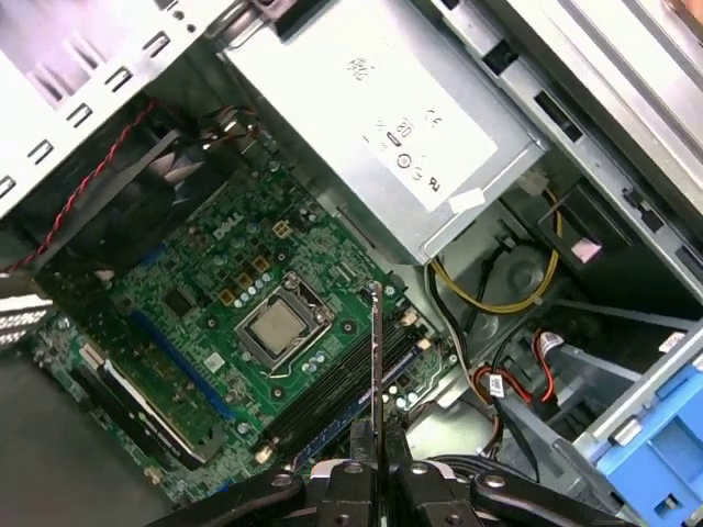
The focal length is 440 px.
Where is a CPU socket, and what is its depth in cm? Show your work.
Pixel: (291, 318)
Edges: (255, 356), (315, 294)
Span in pixels = sqrt((315 - 255)**2 + (356 - 294)**2) = 86 px
Real span ~ 6.5 cm
Distance from the camera = focal length * real span / span in pixels = 440 * 6.5 / 86 = 33.3 cm
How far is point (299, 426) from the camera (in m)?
0.34
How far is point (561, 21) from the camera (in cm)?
17.6
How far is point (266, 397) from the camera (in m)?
0.34
